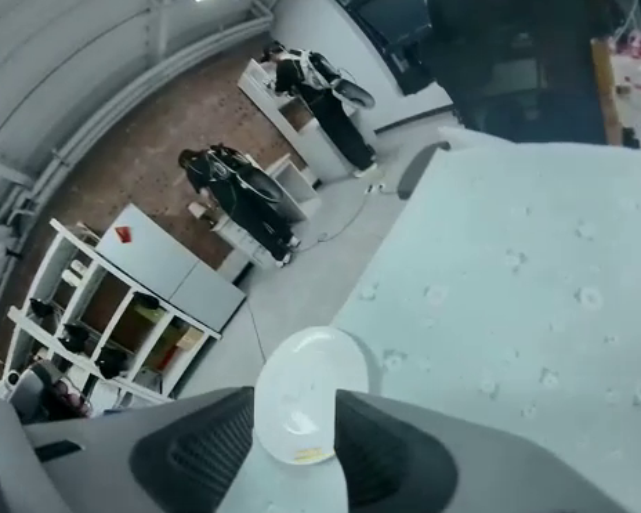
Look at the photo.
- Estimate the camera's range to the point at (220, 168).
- 1.66 m.
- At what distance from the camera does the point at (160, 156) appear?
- 1.97 m.
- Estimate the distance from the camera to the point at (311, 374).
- 0.21 m.
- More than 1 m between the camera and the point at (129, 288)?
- Yep.
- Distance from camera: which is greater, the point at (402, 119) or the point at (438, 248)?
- The point at (402, 119).
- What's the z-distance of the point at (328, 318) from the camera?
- 1.36 m.
